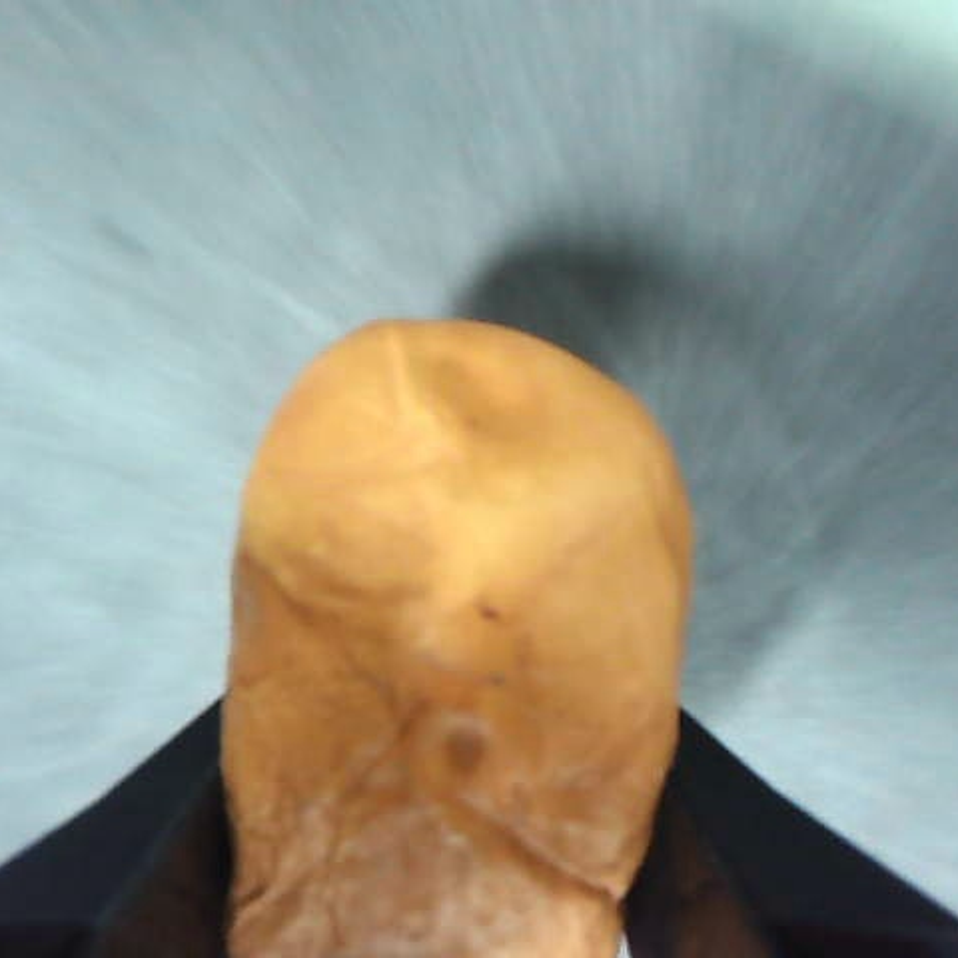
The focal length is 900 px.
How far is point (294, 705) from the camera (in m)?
0.082
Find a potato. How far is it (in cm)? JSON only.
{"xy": [460, 639], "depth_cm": 7.9}
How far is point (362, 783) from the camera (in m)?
0.078
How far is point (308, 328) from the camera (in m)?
0.154
